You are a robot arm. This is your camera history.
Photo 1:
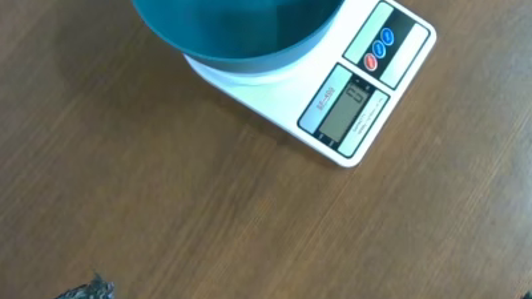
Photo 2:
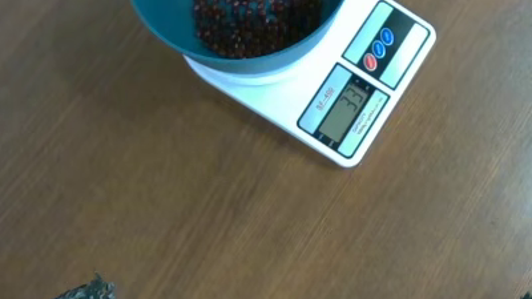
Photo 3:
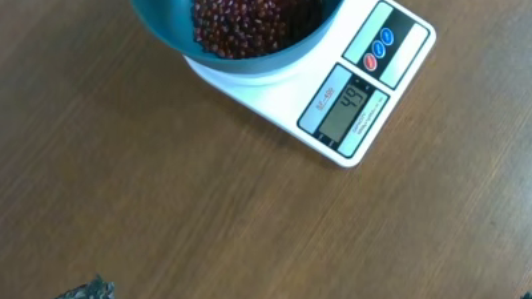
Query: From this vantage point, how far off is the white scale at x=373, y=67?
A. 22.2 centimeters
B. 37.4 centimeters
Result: B
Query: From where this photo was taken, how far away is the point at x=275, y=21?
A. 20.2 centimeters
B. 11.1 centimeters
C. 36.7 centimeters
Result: C
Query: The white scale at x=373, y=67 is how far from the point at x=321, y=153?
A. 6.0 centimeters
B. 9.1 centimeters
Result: B
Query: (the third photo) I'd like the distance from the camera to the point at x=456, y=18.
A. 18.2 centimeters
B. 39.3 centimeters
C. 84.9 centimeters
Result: B
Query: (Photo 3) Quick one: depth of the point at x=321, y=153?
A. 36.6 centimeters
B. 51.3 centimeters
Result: A
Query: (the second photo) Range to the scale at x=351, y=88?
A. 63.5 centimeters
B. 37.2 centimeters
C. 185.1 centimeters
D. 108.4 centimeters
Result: B
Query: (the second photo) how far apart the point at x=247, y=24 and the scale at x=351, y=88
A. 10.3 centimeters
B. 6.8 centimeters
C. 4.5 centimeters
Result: A
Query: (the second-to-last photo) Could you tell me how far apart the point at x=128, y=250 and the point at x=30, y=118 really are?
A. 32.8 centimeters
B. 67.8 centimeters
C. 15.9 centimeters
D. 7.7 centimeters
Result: C
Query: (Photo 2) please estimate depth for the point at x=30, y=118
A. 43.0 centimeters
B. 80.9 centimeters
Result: A
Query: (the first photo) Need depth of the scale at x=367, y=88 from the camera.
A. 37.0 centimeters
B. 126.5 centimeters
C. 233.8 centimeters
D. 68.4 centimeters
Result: A
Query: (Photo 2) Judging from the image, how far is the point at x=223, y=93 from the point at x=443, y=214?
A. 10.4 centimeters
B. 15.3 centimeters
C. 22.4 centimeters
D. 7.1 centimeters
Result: C
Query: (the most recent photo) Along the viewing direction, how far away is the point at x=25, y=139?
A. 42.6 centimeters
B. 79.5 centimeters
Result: A
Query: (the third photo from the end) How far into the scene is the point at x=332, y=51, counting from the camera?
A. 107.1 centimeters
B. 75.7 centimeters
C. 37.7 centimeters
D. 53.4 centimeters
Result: C
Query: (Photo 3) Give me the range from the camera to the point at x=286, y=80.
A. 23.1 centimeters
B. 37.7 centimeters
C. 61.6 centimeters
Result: B
